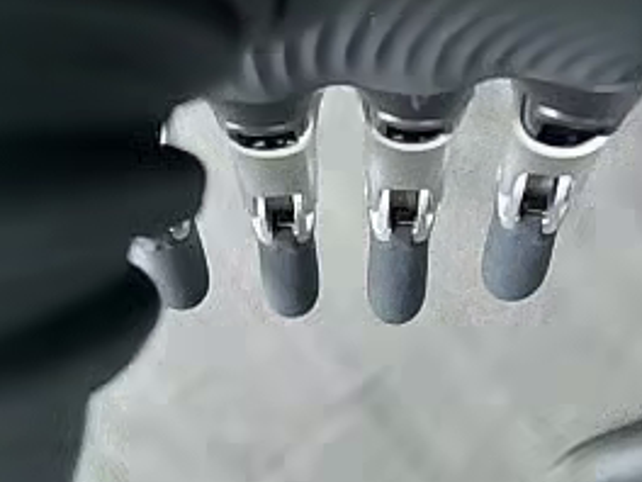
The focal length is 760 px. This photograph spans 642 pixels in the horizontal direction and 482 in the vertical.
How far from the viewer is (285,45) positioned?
0.283 ft

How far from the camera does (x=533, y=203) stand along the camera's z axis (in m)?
0.161

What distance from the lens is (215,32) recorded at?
0.235 feet

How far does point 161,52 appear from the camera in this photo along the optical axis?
6.7 cm

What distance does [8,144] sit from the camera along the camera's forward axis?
0.057 metres

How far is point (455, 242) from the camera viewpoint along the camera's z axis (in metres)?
0.647

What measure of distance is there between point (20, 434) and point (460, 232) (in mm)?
599

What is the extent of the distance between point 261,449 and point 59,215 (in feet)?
2.223

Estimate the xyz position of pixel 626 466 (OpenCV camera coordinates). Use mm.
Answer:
(247, 181, 599)

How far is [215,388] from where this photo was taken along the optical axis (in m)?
0.724

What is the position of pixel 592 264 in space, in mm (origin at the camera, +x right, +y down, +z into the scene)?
(211, 19, 610)

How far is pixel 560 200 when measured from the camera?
0.530 feet

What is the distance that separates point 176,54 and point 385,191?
0.344ft

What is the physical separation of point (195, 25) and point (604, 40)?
51 millimetres

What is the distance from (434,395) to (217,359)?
0.690 feet

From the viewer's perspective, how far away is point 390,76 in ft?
0.308

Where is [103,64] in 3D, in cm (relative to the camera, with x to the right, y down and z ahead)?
(-1.7, -1.3, 6.2)
